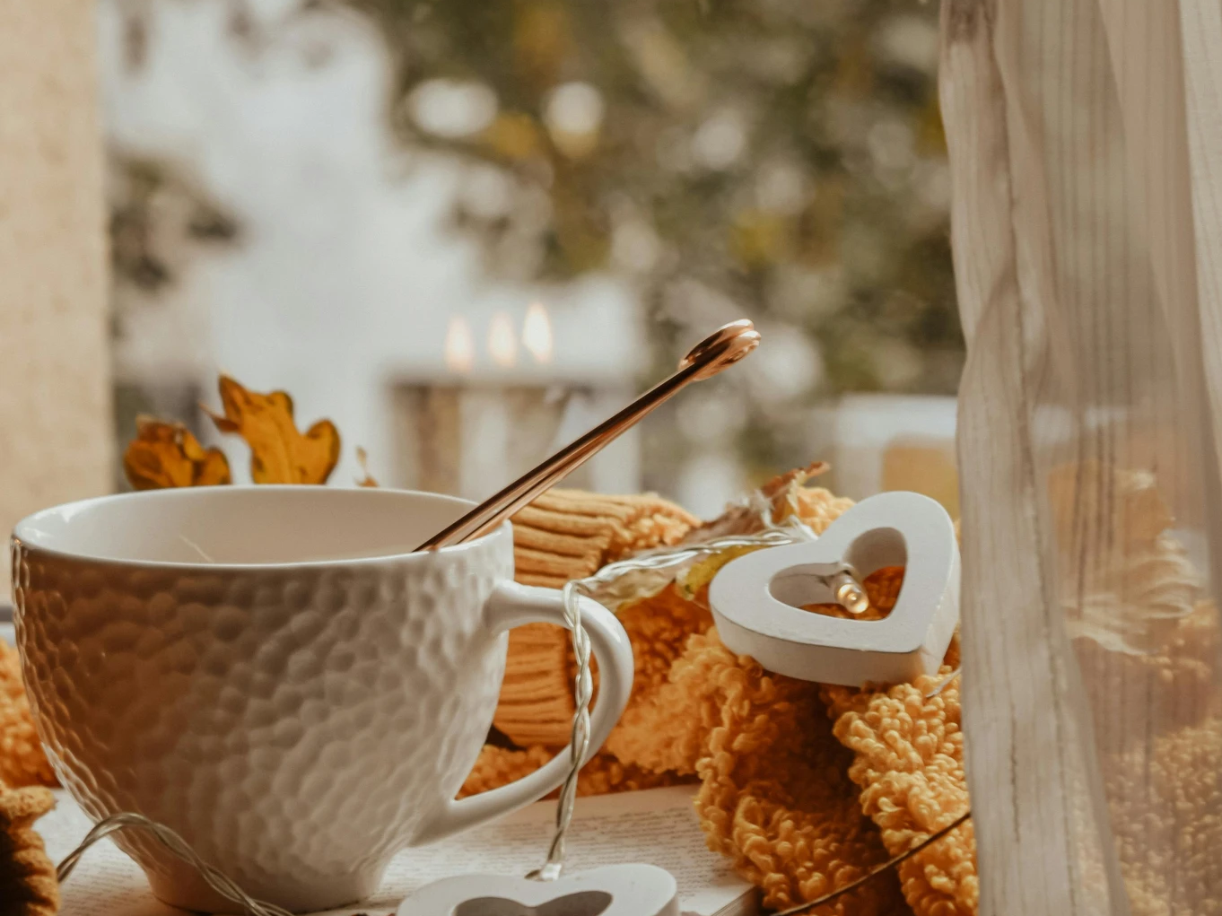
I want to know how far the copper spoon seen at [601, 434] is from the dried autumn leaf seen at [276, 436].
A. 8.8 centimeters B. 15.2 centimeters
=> B
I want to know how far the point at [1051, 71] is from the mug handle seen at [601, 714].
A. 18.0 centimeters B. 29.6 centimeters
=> A
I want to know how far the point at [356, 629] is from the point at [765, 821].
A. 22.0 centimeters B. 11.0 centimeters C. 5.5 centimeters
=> B
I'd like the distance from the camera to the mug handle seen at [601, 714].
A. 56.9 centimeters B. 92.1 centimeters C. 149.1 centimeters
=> A
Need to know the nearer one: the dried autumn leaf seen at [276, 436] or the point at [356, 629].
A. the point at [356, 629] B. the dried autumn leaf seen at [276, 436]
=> A
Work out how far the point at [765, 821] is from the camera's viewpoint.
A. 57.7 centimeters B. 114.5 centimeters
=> A
